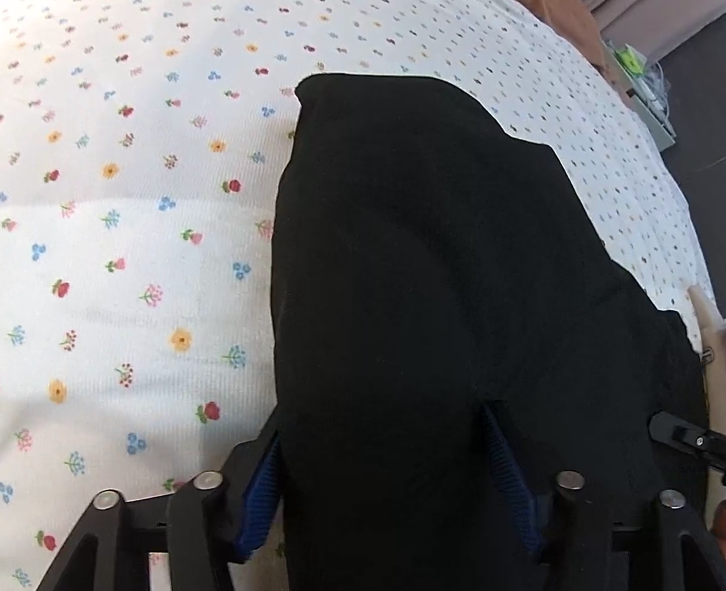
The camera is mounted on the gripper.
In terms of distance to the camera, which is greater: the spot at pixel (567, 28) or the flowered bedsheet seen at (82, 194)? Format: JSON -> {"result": "spot at pixel (567, 28)"}
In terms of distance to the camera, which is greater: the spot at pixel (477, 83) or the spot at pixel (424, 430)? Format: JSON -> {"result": "spot at pixel (477, 83)"}
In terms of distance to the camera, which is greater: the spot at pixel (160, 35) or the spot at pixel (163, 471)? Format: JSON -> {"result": "spot at pixel (160, 35)"}
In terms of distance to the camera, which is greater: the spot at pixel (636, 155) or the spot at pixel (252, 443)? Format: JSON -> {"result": "spot at pixel (636, 155)"}
